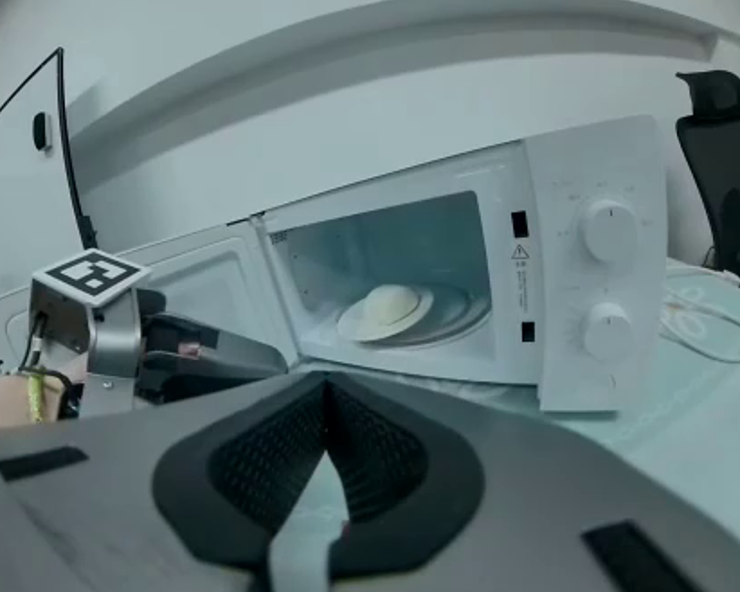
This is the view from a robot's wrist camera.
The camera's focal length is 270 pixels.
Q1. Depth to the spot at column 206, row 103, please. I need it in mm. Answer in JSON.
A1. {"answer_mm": 630}

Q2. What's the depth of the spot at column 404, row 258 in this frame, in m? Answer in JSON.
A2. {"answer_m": 0.567}

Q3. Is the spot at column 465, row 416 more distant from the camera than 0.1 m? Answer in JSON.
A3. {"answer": false}

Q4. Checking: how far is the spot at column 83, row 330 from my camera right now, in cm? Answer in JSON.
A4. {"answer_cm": 13.5}

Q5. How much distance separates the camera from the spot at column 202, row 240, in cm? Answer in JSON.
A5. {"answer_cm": 29.2}

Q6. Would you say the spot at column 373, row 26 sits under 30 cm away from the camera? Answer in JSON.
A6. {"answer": false}

